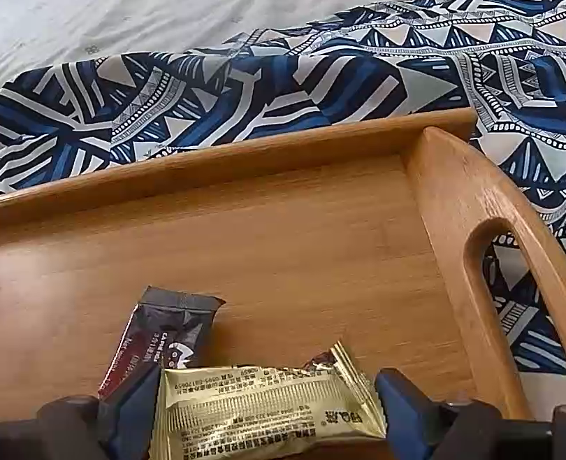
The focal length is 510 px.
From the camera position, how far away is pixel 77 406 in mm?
89

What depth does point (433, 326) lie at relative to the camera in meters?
0.19

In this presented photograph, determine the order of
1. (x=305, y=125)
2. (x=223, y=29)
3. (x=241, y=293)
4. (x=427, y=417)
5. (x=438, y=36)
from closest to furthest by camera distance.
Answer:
(x=427, y=417) → (x=241, y=293) → (x=305, y=125) → (x=438, y=36) → (x=223, y=29)

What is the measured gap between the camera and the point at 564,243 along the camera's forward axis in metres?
0.19

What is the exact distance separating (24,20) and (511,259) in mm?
720

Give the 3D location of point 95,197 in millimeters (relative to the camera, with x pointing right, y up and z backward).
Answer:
(-99, 18, -265)

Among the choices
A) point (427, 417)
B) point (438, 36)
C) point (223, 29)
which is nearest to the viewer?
point (427, 417)

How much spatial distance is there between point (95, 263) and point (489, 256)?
0.587 feet

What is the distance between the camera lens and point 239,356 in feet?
0.63

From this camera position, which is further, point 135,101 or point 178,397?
point 135,101

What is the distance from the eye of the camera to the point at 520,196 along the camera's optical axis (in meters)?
0.18

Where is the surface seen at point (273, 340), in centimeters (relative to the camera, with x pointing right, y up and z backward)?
(-0.3, -4.2, -19.5)

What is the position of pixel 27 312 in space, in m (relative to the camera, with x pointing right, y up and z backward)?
(-0.122, -0.039, -0.226)

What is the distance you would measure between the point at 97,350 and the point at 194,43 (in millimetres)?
300

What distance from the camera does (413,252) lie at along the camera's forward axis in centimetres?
21.3

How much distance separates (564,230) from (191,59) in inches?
9.87

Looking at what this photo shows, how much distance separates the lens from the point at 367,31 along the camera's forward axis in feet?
1.23

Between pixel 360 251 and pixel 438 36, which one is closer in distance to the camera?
pixel 360 251

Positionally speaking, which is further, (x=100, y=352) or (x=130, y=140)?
(x=130, y=140)

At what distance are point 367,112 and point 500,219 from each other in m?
0.14

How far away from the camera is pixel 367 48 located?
35.3cm

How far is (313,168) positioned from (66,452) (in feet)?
0.67

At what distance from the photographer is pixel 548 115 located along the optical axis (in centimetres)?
27.3
